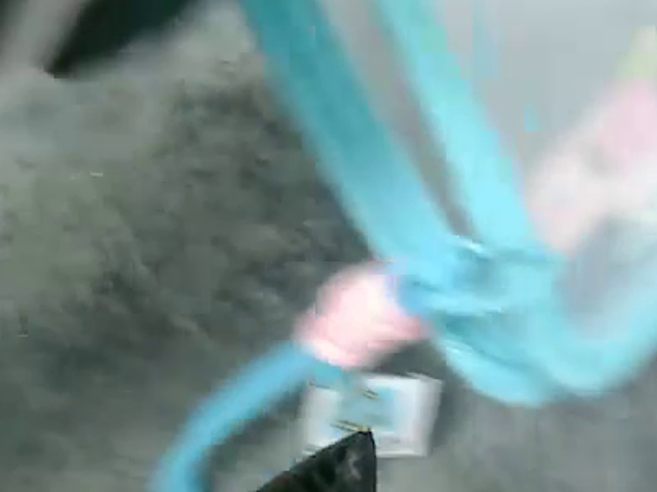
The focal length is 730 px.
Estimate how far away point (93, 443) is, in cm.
19.2
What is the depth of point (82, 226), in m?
0.20
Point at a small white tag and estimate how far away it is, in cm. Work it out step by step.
Pixel: (373, 414)
Edge pixels: (301, 414), (435, 417)
Apparent span = √((435 − 301)² + (417 − 414)²) = 134 px
True span ≈ 3.8 cm
Depth = focal length × true span / apparent span = 730 × 3.8 / 134 = 20.7 cm
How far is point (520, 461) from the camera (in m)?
0.21
